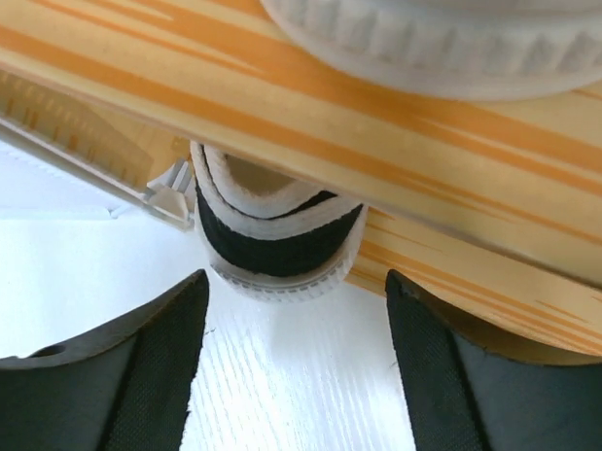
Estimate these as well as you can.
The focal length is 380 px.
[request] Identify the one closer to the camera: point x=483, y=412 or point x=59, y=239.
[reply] point x=483, y=412
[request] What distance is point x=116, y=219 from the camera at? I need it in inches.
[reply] 8.9 in
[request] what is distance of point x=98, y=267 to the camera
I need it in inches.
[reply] 8.8 in
